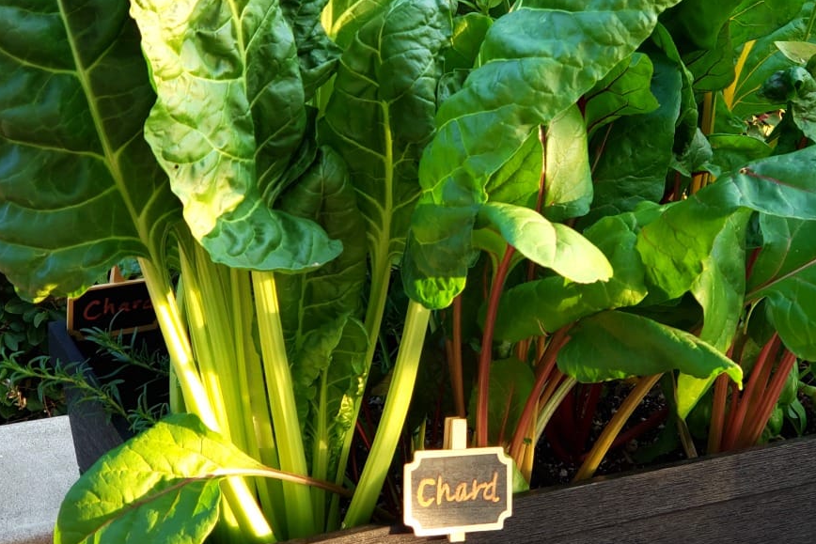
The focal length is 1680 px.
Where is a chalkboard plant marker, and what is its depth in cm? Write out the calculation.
Position in the image: (457, 488)
Opposite edges: (404, 521), (507, 456)
Apparent size = √((507 - 404)² + (521 - 456)²) = 122 px
Actual size ≈ 7.4 cm
Depth = focal length · actual size / apparent size = 1680 · 7.4 / 122 = 101.9 cm
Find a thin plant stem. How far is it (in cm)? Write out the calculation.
Position in the image: (390, 417)
Opposite edges: (358, 524), (422, 304)
Apparent size = √((422 - 358)² + (524 - 304)²) = 229 px
Actual size ≈ 14.7 cm
Depth = focal length · actual size / apparent size = 1680 · 14.7 / 229 = 107.8 cm
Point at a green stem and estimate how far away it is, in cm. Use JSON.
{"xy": [201, 406], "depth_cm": 105.1}
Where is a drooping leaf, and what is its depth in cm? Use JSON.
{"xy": [557, 54], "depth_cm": 94.8}
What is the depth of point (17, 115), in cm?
98.1
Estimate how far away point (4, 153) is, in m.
0.991
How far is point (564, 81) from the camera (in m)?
0.944
